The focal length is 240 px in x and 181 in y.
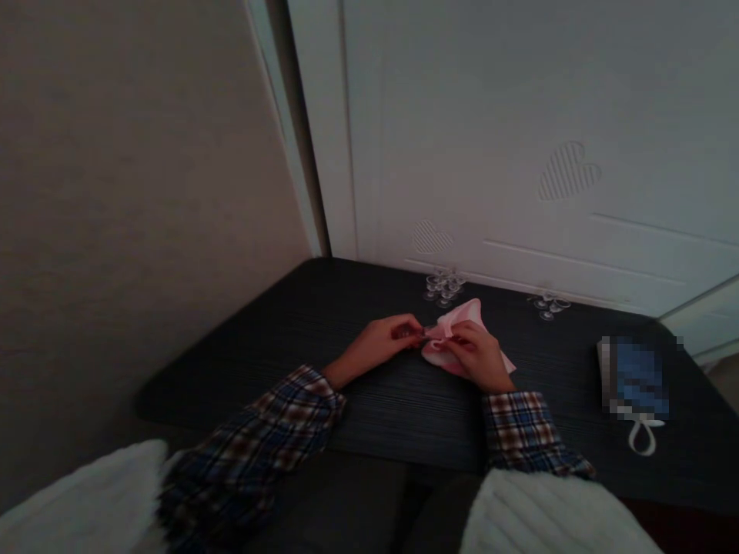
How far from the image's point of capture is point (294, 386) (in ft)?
0.91

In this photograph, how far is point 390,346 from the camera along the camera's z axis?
12.66 inches

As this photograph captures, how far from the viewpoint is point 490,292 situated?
48.3 cm

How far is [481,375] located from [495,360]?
30 millimetres

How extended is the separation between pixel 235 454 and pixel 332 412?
76 millimetres

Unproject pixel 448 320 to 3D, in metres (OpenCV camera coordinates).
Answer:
(0.100, 0.076, 0.302)

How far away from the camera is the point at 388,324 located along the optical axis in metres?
0.33

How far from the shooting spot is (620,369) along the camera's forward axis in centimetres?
25.9

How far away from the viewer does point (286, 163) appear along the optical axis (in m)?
0.42

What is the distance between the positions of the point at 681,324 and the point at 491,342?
532 mm

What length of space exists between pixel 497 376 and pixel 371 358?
0.16 m

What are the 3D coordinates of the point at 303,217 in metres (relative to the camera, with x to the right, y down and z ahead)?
(-0.110, -0.144, 0.505)

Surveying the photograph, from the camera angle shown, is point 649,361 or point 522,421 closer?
point 522,421

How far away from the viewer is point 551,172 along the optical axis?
275 mm

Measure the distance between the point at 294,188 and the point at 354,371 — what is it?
0.38 metres

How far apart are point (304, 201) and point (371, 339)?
337 millimetres

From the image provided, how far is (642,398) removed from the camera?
24.2 centimetres

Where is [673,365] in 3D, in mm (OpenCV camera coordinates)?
(504, 205, 276)

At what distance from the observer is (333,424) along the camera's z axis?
28.1 centimetres
